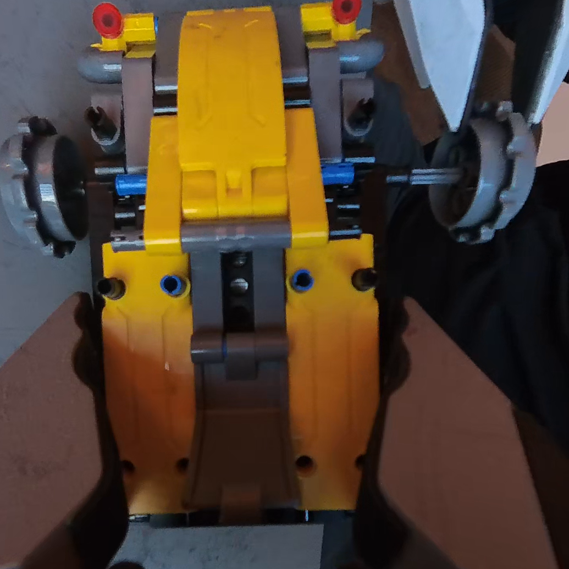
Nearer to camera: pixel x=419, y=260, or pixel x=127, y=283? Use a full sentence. Looking at pixel x=419, y=260 and pixel x=127, y=283, what sits nearer the lens is pixel x=127, y=283.
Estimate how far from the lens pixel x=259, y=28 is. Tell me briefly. The scene depth at pixel x=259, y=28 is 11.9cm.
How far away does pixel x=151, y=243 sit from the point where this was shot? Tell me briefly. The distance from the camera to pixel x=151, y=243 is 9.6cm.
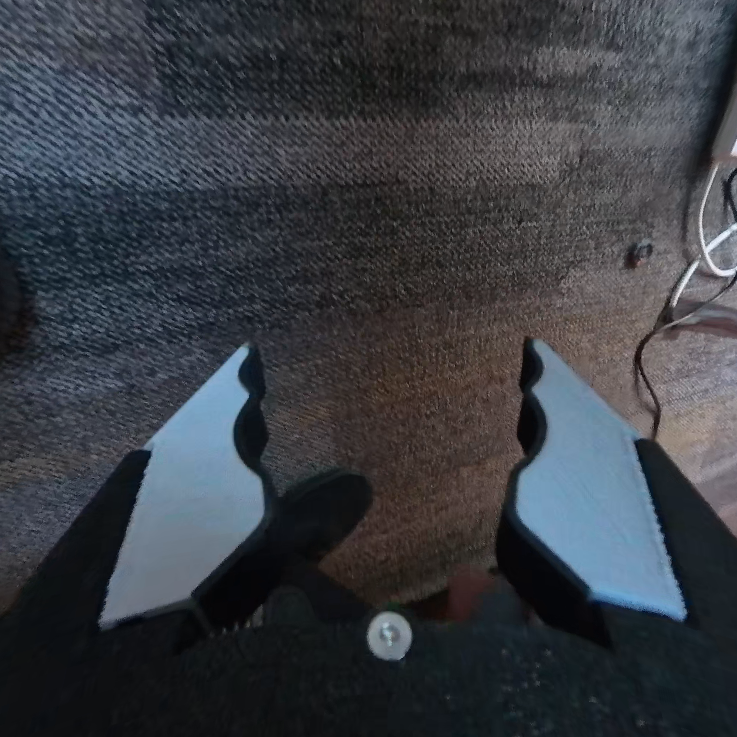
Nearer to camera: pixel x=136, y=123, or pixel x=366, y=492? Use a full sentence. Looking at pixel x=136, y=123 and pixel x=366, y=492, what sits nearer the lens is pixel x=136, y=123.
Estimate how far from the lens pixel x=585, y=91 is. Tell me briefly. The scene depth at pixel x=585, y=91 is 50.2cm.
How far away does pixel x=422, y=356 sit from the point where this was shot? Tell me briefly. The distance from the camera to pixel x=422, y=356 is 56.3cm.
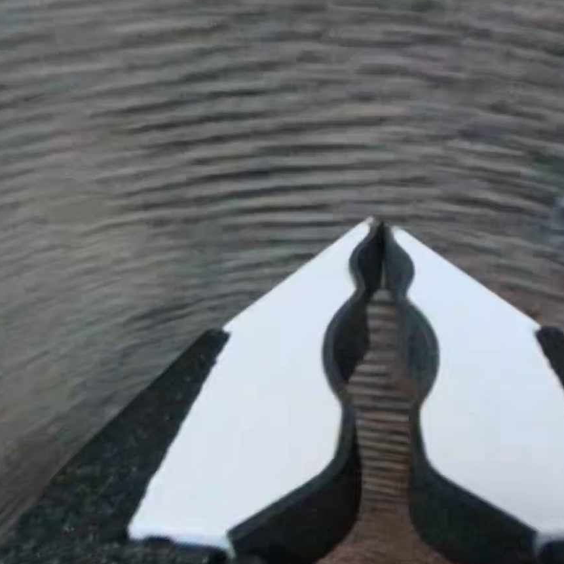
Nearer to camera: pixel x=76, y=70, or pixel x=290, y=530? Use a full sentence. Looking at pixel x=76, y=70 and pixel x=290, y=530, what sits nearer the lens is pixel x=290, y=530.
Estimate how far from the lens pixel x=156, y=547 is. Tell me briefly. The scene depth at pixel x=156, y=547 is 6.6cm.
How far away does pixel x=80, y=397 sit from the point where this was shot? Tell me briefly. The distance from the camera to pixel x=80, y=397 is 31.9cm.
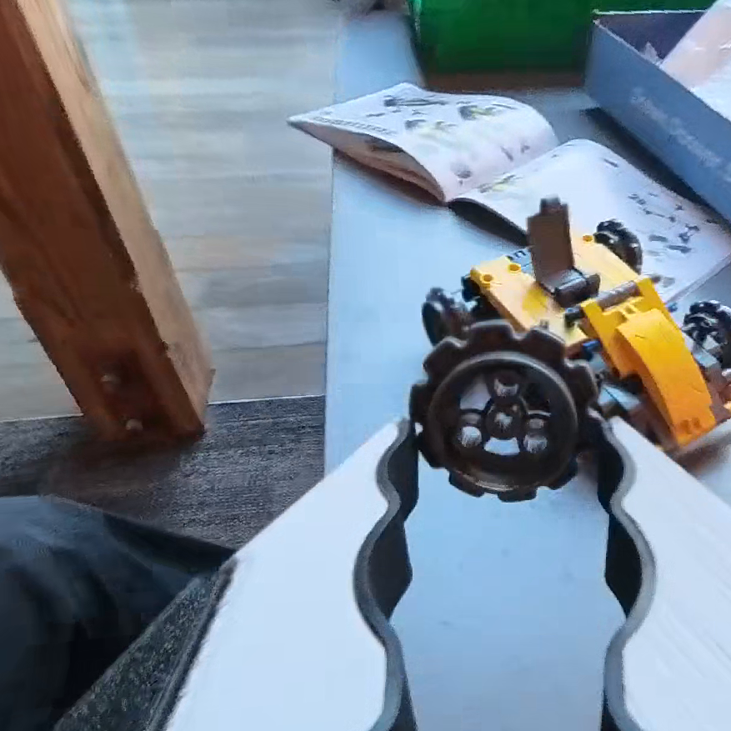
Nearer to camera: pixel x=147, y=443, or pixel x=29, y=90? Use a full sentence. Looking at pixel x=147, y=443 and pixel x=29, y=90, what sits nearer the lens is pixel x=29, y=90.
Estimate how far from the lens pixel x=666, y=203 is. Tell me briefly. The scene depth at pixel x=666, y=203 is 47.2cm.
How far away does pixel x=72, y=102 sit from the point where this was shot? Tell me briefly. The distance from the camera to pixel x=72, y=102 is 105.8cm.
